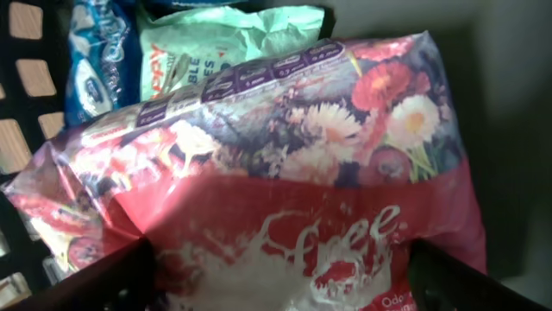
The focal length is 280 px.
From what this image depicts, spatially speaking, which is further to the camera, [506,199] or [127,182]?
[506,199]

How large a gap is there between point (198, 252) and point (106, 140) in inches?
1.45

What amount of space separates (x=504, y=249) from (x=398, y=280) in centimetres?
7.7

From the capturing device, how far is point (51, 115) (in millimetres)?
152

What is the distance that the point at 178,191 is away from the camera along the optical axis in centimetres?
6.7

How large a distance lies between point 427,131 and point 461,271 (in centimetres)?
3.6

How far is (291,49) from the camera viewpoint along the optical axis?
0.379 feet

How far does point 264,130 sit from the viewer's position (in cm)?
6.5

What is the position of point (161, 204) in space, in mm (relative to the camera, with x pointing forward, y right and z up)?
(68, -28, -12)

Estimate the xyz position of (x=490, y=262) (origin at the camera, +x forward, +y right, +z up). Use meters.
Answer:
(0.123, 0.094, -0.047)

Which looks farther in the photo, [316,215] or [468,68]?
[468,68]

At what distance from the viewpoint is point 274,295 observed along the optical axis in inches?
2.87

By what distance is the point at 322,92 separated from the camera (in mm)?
65

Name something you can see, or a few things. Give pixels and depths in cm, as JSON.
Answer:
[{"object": "red flowered packet", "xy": [293, 199], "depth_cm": 6.7}]

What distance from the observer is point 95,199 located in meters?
0.070

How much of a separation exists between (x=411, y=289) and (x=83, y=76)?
15.7 centimetres

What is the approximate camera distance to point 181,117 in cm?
6.8

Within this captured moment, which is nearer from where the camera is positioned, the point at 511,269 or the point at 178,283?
the point at 178,283
